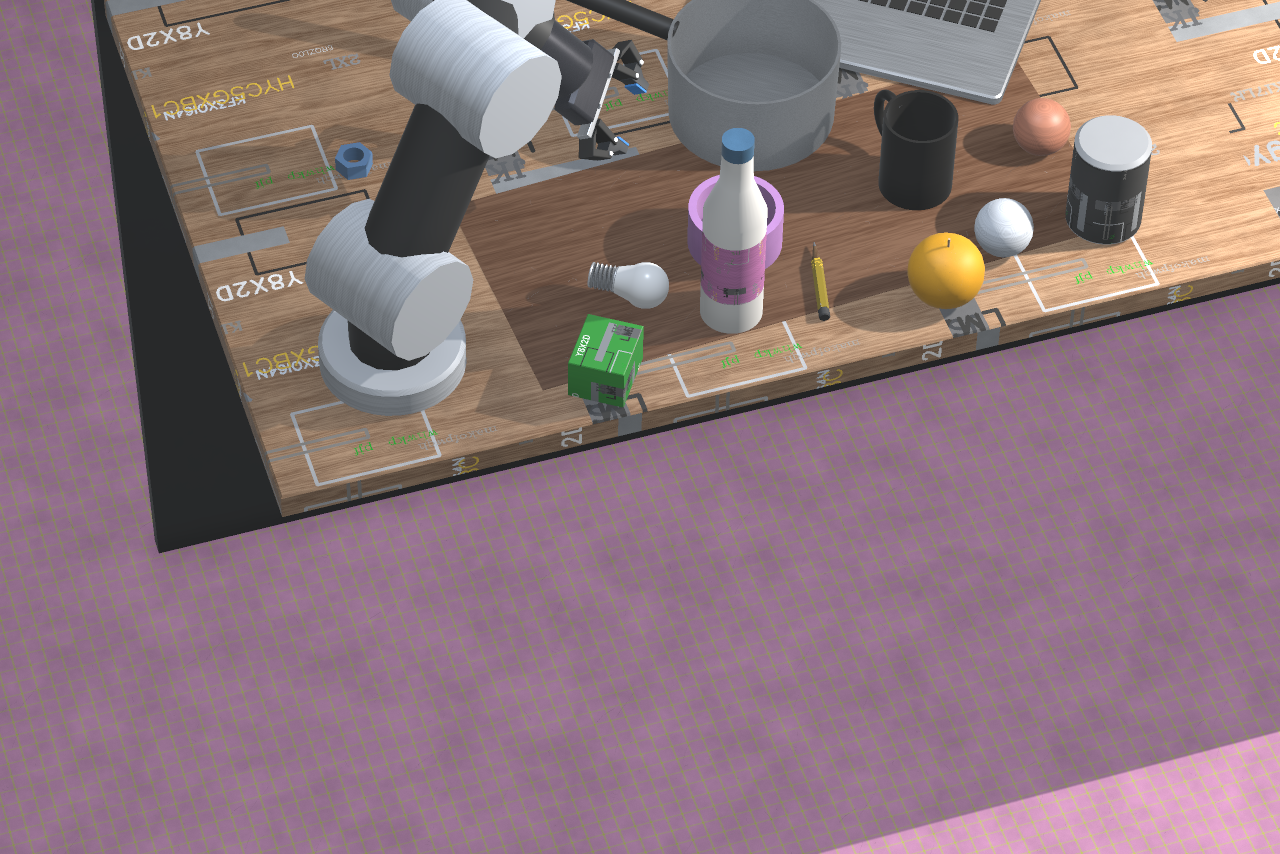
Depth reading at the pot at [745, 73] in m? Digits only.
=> 4.26
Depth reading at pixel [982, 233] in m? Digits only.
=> 4.08
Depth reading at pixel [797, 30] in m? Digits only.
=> 4.24
